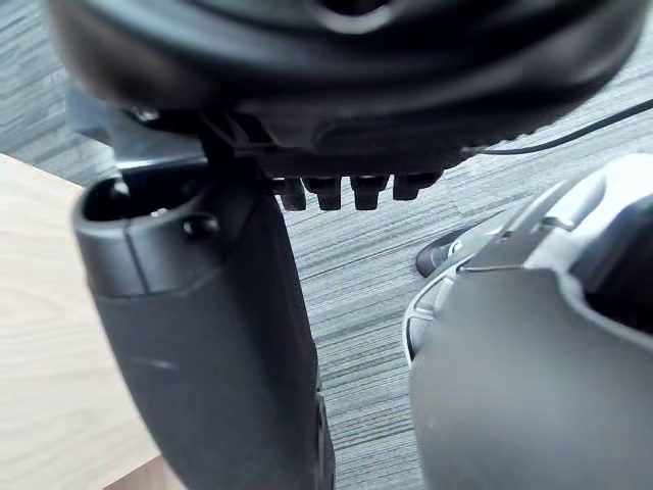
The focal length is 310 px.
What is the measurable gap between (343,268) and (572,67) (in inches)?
22.19

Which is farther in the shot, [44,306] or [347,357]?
[347,357]

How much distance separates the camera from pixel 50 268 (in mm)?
385

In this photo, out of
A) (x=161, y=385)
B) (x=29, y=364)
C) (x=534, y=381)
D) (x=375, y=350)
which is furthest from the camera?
(x=375, y=350)

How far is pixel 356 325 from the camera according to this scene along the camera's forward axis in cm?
58.3

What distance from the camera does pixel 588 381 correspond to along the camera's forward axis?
6.7cm

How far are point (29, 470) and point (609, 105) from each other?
1.031 m

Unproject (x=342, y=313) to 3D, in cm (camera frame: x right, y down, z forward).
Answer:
(1.6, 12.3, 59.0)

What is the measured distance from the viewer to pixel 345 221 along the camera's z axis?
0.617 m

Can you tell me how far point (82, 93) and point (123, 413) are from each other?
51.0cm

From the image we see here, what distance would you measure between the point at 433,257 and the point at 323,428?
0.494 m

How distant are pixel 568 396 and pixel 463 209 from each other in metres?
0.567

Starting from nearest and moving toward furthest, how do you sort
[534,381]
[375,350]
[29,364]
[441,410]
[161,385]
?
[161,385] < [534,381] < [441,410] < [29,364] < [375,350]

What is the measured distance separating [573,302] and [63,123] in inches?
41.88

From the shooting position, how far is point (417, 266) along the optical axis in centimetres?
57.6

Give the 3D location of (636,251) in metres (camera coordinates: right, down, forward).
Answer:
(0.076, 0.000, 0.077)

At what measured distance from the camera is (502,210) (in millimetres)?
582

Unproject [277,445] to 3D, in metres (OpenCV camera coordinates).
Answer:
(-0.012, 0.042, 0.066)

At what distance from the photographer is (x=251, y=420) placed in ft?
0.200

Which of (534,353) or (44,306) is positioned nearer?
(534,353)

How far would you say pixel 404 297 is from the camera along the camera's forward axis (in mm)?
578

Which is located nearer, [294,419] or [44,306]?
[294,419]

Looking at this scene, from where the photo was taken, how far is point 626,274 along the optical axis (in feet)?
0.254
